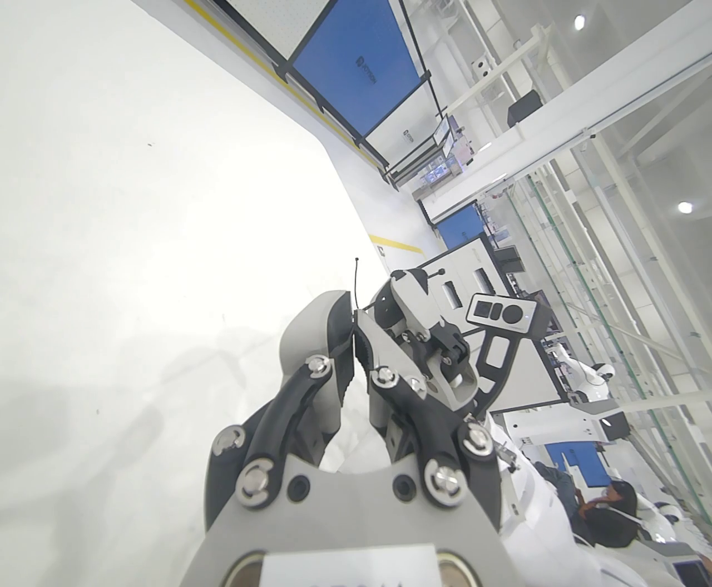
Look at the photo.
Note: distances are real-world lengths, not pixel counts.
Distance from the point at (507, 235) to the point at (204, 459)?

5.06 meters

Could you estimate how far the point at (251, 275) is from the camera?

0.27 meters

How far off is the point at (286, 96) from whoever took this picture?

1.82 meters

Tell me the distance from the viewpoint to the point at (629, 242).

3.37 meters

Estimate the camera's range to the point at (594, 194).

3.54 meters

What's the camera's distance to the point at (476, 85)?

3.60 meters

